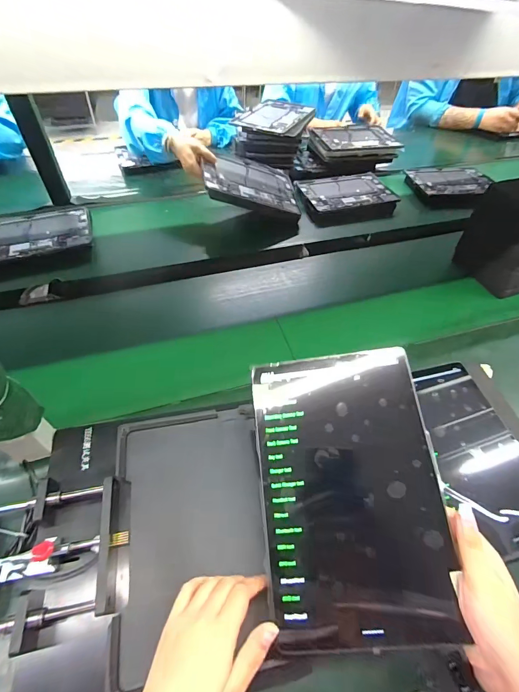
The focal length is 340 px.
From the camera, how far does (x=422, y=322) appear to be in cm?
75.8

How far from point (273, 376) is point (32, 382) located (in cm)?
36.4

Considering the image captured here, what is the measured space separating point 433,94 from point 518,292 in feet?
3.765

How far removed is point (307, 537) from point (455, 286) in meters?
0.707

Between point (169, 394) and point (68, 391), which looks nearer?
point (68, 391)

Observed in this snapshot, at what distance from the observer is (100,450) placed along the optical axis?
47.5cm

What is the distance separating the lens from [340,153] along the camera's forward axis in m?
1.003

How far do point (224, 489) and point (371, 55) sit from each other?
496 mm

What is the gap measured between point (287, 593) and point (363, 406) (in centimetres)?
18.5

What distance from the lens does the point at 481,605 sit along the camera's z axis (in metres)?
0.278

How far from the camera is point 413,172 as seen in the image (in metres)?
1.051

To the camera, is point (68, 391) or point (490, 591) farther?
point (68, 391)

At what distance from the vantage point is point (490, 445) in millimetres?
493

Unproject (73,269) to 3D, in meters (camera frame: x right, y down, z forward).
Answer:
(-0.423, -0.174, 0.763)

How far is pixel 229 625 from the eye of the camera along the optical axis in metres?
0.285

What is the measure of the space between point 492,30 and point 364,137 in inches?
36.22

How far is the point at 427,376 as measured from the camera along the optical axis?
1.838ft

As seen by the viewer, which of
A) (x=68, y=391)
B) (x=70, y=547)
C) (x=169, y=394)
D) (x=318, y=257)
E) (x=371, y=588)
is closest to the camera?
(x=371, y=588)

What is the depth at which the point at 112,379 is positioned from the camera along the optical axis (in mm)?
589

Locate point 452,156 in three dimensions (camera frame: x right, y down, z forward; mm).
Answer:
(867, -854, 1484)

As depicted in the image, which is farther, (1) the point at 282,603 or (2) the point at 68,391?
(2) the point at 68,391

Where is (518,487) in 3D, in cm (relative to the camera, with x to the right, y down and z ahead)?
(35.2, 19.2, 46.7)

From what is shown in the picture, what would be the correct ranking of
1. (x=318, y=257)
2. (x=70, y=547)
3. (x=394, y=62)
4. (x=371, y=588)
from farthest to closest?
1. (x=318, y=257)
2. (x=70, y=547)
3. (x=371, y=588)
4. (x=394, y=62)
